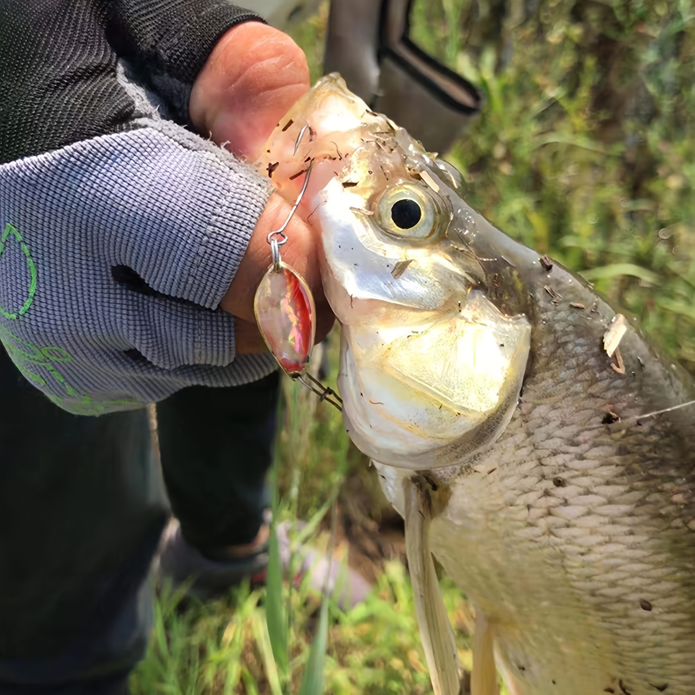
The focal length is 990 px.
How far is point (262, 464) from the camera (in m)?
1.076
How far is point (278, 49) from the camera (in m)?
0.646
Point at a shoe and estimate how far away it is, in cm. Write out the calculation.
Position in the image: (252, 568)
Endpoints: (154, 560), (371, 585)
Size in pixels = √((371 - 154)² + (585 - 560)²) = 218 px
True size ≈ 25.0 cm
Distance = focal length · true size / size in pixels = 990 · 25.0 / 218 = 113.5 cm
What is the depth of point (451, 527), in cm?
71.3
